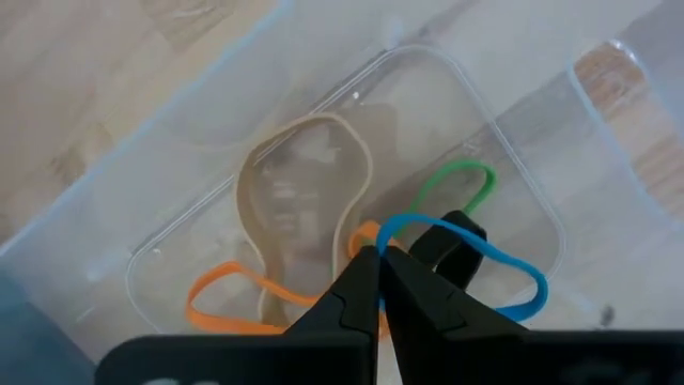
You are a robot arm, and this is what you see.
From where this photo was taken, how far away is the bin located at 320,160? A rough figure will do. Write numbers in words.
One hundred forty-four millimetres
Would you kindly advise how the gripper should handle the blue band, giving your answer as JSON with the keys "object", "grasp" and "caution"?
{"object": "blue band", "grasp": "pinch one side of the loop gently between the jaws and lift slowly", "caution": "it looks flexible and lies close to other items, so check that nothing else is caught before lifting"}
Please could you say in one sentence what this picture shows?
The picture shows a gripper above a clear plastic container with a few colourful bands and a black item inside.
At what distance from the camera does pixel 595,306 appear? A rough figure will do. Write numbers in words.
One hundred fifty-two millimetres
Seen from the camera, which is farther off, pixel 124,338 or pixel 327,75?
Pixel 124,338
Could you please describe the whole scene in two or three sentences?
A translucent plastic container sits on a wooden surface, holding several loose bands in tan, orange, green and blue, along with a black item. The dark jaws of a gripper reach in from the bottom edge of the photo, overlapping some of the bands in view.
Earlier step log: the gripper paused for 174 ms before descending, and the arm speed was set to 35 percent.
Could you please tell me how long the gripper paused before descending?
The gripper paused for 174 ms before descending.
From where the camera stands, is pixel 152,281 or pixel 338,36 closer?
Pixel 338,36
